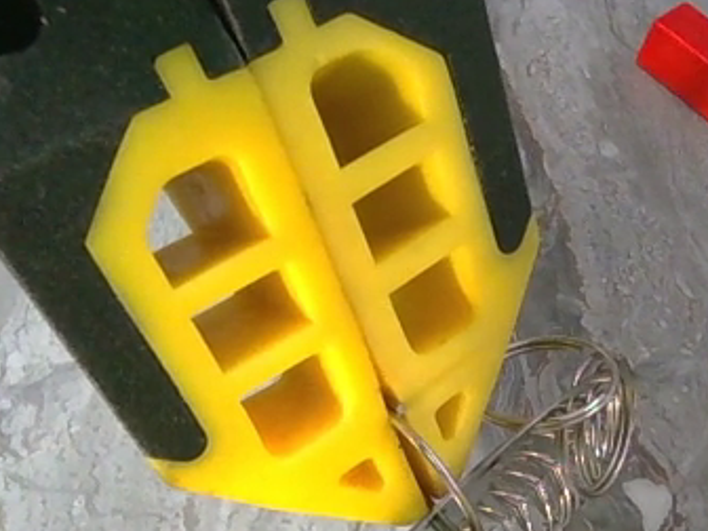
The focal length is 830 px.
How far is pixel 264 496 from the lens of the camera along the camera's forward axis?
0.090 metres

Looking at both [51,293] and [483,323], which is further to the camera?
[483,323]

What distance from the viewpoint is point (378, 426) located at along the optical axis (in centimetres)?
9.4

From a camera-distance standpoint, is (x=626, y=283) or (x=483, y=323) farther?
(x=626, y=283)

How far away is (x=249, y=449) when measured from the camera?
0.087 metres

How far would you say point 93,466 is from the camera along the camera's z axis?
0.293m

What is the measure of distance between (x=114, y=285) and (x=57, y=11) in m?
0.023

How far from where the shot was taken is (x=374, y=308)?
0.089 metres

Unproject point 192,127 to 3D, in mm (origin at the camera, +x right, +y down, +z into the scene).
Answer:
(-14, -12, 74)

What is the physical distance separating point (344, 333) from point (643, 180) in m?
0.338

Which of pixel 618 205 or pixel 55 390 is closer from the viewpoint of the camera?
pixel 55 390

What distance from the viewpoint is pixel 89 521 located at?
0.926 ft

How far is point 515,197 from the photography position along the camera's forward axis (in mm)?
94

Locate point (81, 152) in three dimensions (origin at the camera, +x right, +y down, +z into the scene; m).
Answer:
(-0.022, -0.009, 0.070)

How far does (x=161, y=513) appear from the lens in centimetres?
28.5

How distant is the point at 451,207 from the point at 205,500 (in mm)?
225

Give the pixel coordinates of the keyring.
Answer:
(559, 428)

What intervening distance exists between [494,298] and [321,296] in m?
0.023
